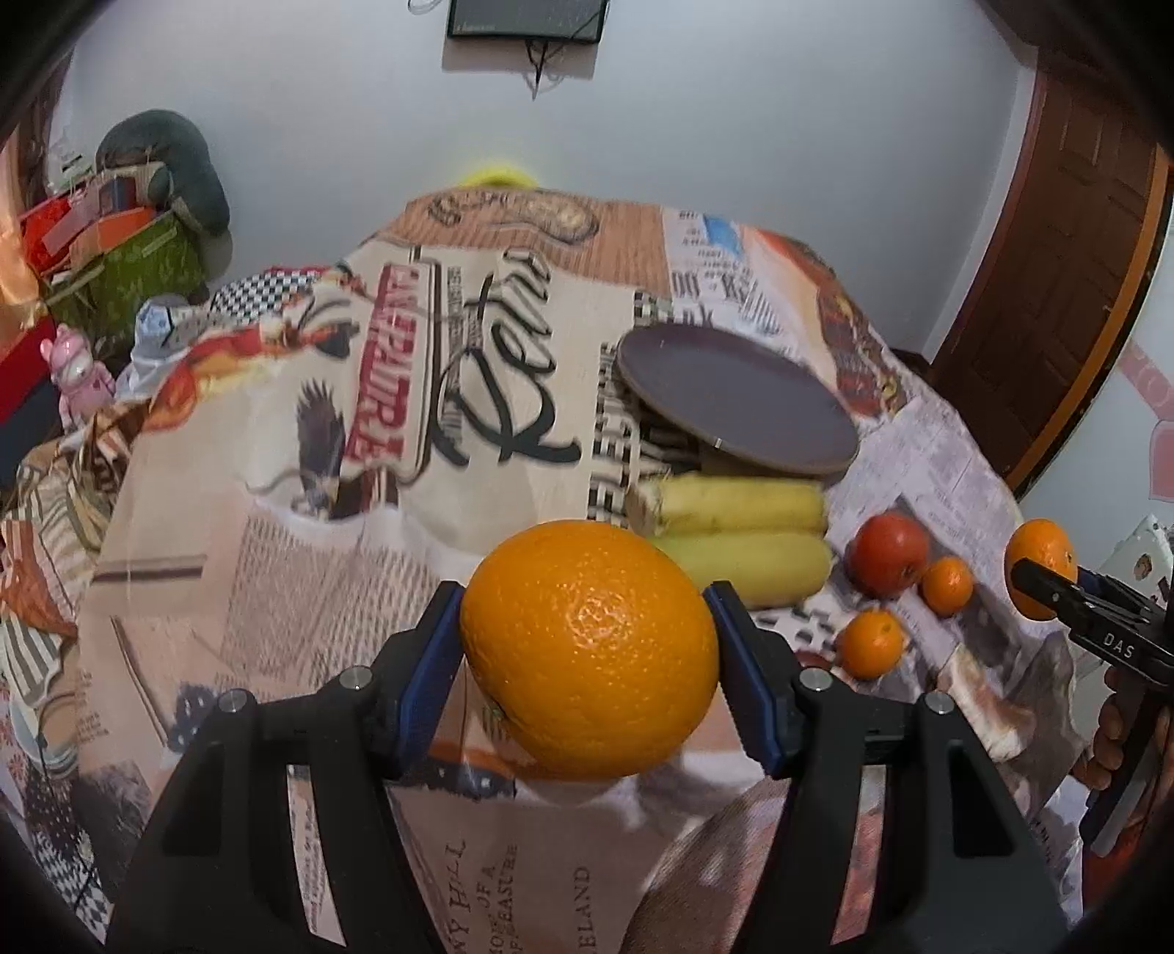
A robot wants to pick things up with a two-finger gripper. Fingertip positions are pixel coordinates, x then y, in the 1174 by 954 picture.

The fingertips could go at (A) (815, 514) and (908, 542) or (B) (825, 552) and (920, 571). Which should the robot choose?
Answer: B

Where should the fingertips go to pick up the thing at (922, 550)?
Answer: [[831, 528], [924, 596]]

